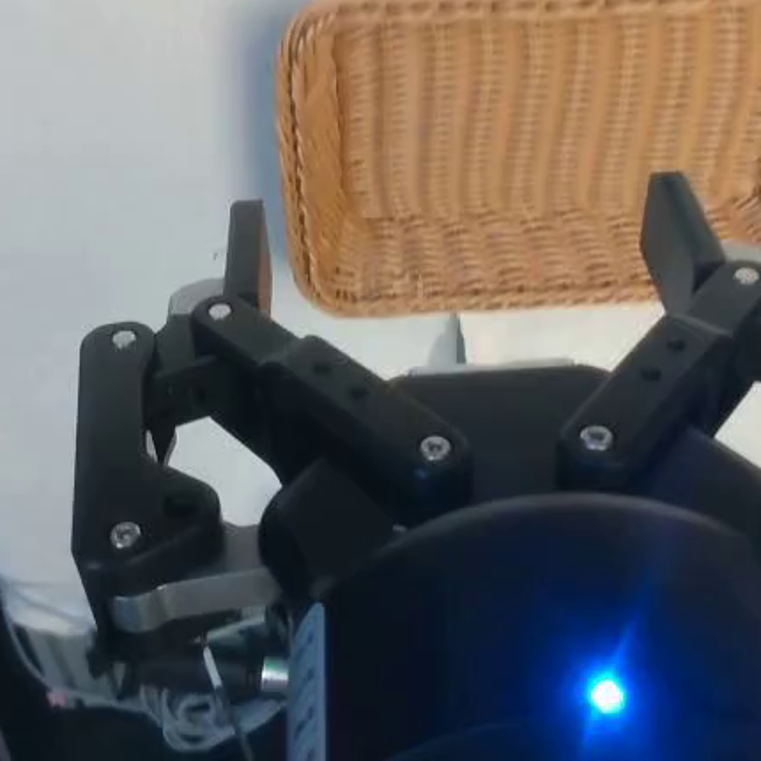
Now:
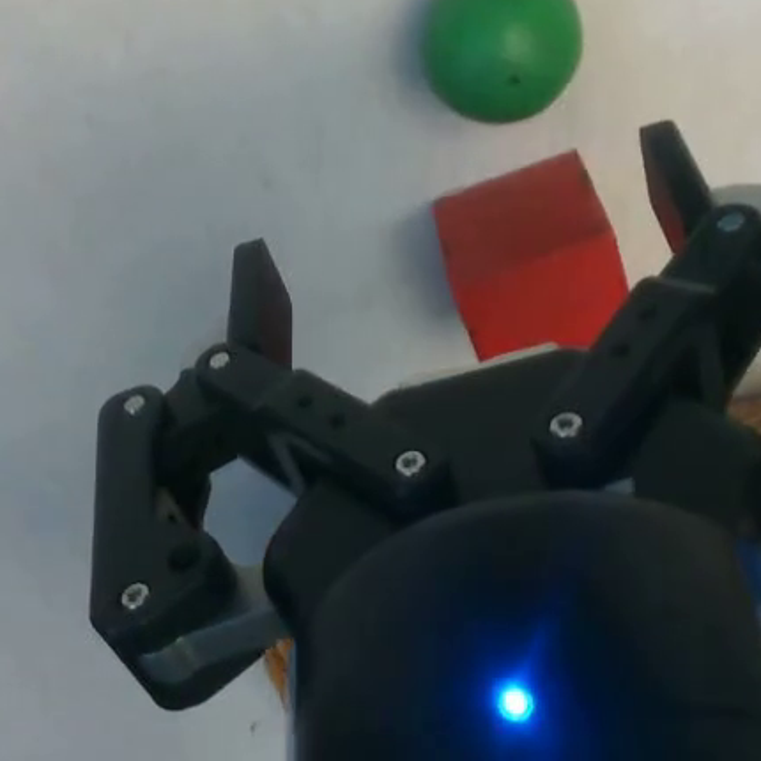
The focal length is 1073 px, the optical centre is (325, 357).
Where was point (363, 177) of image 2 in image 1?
out of view
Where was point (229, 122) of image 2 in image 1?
out of view
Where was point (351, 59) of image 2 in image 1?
out of view
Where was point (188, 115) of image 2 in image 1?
out of view
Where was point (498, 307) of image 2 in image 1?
out of view
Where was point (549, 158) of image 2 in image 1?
out of view
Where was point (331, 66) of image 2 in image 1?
out of view
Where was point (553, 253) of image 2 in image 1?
out of view
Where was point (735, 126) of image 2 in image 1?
out of view
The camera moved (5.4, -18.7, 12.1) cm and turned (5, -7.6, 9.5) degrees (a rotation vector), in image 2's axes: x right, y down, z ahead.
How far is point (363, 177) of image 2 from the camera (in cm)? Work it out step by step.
Match in image 1: out of view, so can't triangulate
Estimated depth ≈ 35.1 cm
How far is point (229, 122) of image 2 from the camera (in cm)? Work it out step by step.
Match in image 1: out of view, so can't triangulate
Estimated depth ≈ 33.7 cm
